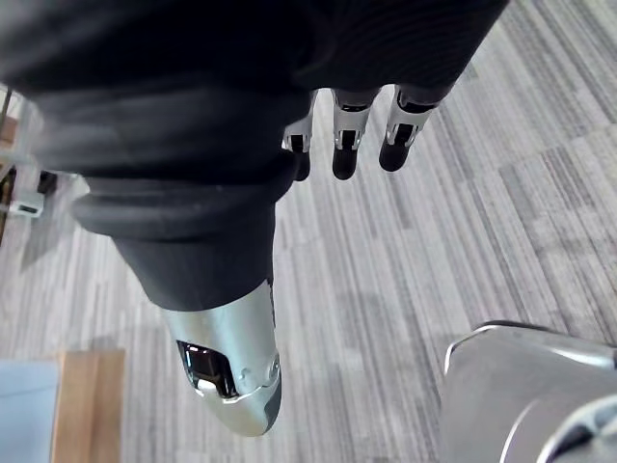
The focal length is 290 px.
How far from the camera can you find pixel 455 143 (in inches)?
24.77

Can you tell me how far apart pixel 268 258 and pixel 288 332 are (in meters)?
0.719

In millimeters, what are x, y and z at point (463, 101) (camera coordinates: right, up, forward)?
(354, 309, 642)

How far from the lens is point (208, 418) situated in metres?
0.834

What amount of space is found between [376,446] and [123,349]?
102.3 cm

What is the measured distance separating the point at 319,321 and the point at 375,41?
2.270ft

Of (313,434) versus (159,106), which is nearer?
(159,106)

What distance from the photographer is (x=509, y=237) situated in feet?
1.767

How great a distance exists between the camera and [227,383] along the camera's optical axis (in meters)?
0.066

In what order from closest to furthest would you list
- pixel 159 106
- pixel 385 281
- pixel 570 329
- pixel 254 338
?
pixel 159 106, pixel 254 338, pixel 570 329, pixel 385 281

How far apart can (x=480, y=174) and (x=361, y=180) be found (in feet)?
0.836

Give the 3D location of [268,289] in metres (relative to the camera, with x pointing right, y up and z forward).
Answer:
(-0.008, -0.011, 0.068)

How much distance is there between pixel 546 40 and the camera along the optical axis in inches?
23.02

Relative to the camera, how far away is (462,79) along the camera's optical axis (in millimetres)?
657

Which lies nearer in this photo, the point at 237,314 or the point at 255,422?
the point at 237,314

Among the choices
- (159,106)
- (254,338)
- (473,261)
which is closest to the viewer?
(159,106)

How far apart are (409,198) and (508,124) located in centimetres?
23.0

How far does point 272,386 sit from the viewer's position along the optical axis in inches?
2.91

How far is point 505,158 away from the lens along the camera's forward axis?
1.885 feet

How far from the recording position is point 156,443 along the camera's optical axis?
93.3 cm

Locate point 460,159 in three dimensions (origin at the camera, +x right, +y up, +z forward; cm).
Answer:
(33.5, 17.5, 61.7)

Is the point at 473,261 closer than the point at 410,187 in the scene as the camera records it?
Yes

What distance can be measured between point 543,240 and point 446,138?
27.9 cm
